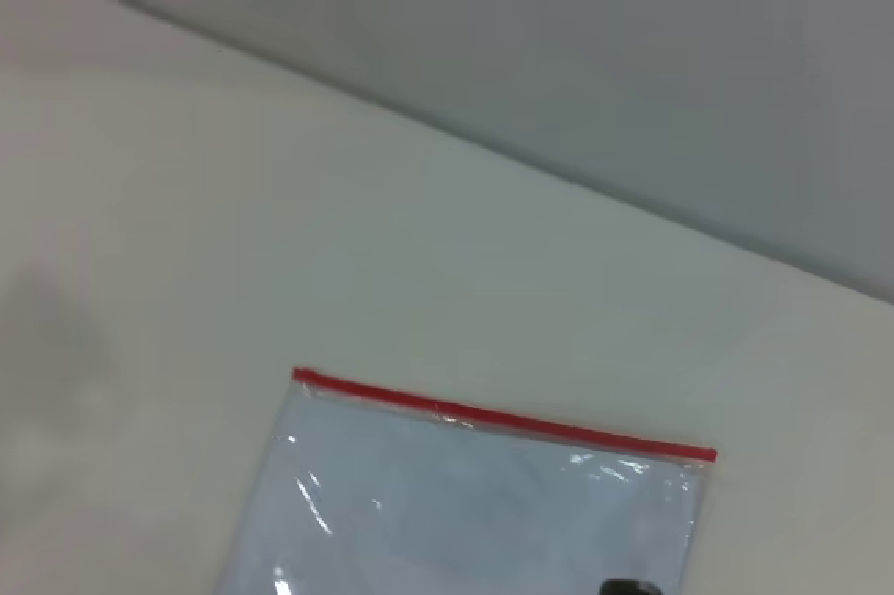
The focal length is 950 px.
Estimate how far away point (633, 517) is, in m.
0.67
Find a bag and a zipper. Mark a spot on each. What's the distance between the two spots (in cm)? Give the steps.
Bag: pixel (459, 550), depth ≈ 67.6 cm
Zipper: pixel (505, 418), depth ≈ 71.4 cm
Difference in the image plane ≈ 9.8 cm
Depth difference = 71.4 - 67.6 = 3.8 cm
Total distance = √(difference in the image plane² + depth difference²) = √(9.8² + 3.8²) = 10.5 cm
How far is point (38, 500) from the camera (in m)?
0.73
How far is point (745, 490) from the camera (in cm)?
67.3
